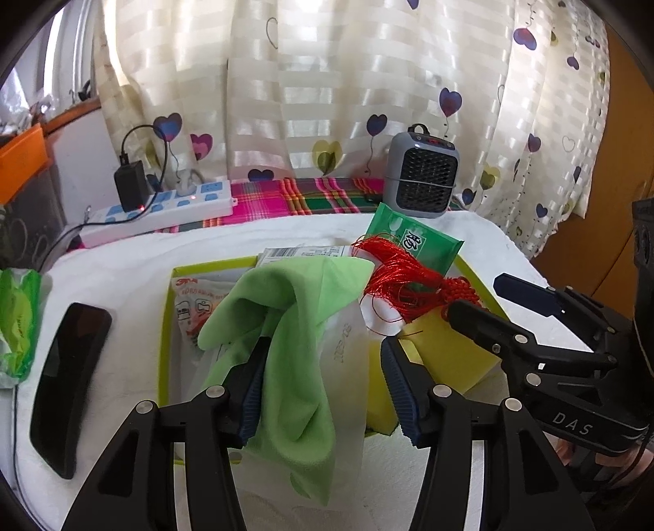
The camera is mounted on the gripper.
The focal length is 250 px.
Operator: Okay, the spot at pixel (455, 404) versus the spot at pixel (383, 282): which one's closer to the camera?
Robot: the spot at pixel (455, 404)
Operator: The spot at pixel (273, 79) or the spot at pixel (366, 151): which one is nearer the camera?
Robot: the spot at pixel (273, 79)
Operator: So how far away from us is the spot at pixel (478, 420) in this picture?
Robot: 2.3in
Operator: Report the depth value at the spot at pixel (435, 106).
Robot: 15.0in
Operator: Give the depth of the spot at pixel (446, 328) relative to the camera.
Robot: 5.8in
